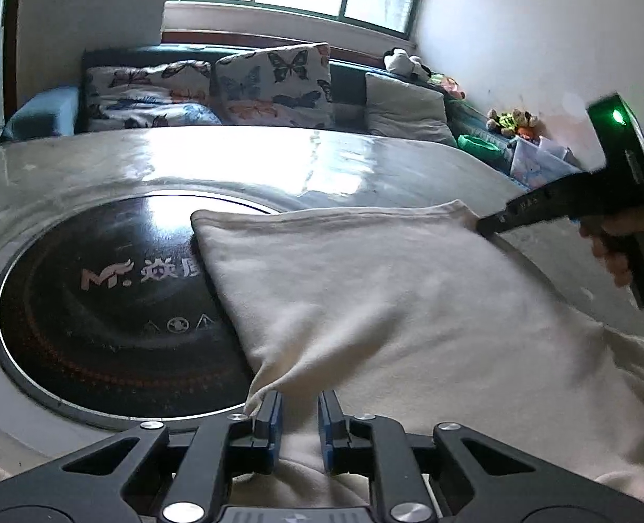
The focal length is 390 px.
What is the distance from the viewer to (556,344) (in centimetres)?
24.6

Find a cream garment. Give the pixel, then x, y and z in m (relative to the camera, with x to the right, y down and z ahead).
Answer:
[400, 315], at (0.047, 0.032, 0.231)

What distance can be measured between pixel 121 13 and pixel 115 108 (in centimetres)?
60.6

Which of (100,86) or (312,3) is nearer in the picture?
(100,86)

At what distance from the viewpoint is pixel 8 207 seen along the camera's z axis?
0.253 meters

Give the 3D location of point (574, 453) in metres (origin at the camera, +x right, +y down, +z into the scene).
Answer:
(0.143, 0.100, 0.162)

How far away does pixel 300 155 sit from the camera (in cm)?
46.4

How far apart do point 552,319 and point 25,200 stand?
0.455 metres

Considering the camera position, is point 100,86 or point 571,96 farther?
point 571,96

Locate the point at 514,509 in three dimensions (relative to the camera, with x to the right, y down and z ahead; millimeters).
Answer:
(37, 44, 55)

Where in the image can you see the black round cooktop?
(96, 315)

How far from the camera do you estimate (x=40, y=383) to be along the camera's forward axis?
13.9 centimetres

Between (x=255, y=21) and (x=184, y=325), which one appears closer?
(x=184, y=325)

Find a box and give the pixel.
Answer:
[531,158]

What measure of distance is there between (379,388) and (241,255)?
0.125 metres

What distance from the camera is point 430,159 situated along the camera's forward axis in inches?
23.79

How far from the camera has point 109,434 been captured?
0.130m

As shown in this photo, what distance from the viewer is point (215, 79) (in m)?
1.739

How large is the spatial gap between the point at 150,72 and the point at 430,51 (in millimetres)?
2238

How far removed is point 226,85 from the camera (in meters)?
1.752
